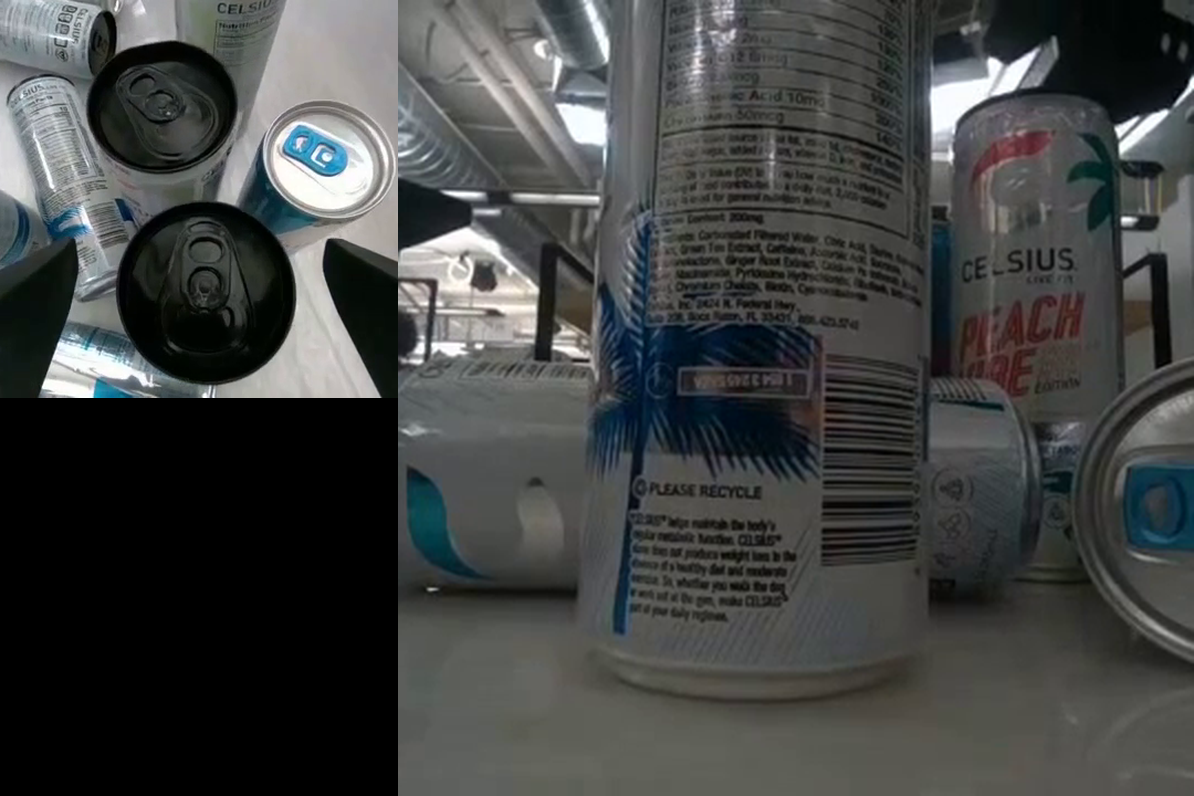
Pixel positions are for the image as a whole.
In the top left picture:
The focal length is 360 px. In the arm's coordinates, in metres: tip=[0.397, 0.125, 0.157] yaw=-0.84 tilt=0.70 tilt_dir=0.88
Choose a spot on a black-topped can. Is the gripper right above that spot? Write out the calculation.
Black-topped can: at (204, 281)
Going straight down, the gripper lands at: (204, 259)
Error right in the image: about 0.000 m
Error up in the image: about -0.006 m
Image right, in the arm's axes = (cos(yaw), sin(yaw)) = (cos(-0.84), sin(-0.84)) = (0.667, -0.745)
Image up, in the arm's axes = (-sin(yaw), cos(yaw)) = (0.745, 0.667)
Move = error right * image right + error up * image up = 0.000 * (0.667, -0.745) + (-0.006) * (0.745, 0.667) = (-0.004, -0.004) m
New position = tip + move = (0.397, 0.125) + (-0.004, -0.004) = (0.393, 0.121) m
Length of the move = sqrt((-0.004)^2 + (-0.004)^2) = 0.006 m
Lined up (within 0.02 m)? 0.006 < 0.02, so yes
